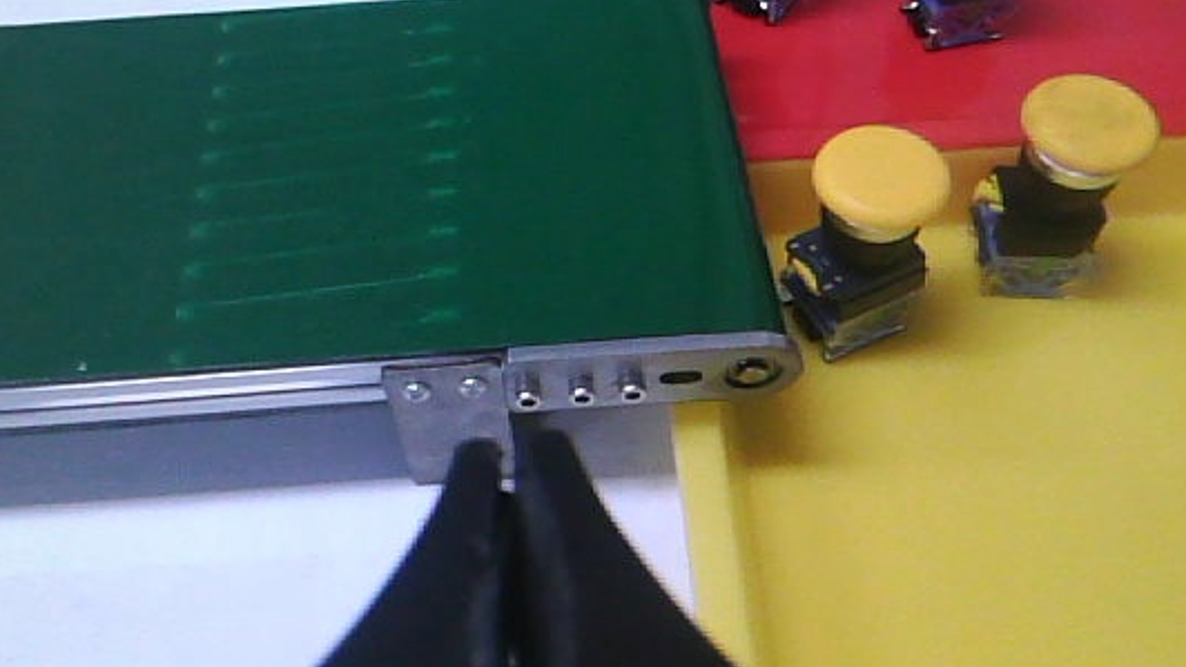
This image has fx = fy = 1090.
> Were the photo reflected across its vertical midline, where would the yellow button seen at (879, 175) end up, right or left?
left
> If a pan meant to centre the yellow tray seen at (957, 538) went the wrong way, which edge of the view would the yellow tray seen at (957, 538) drift toward, right or left?
right
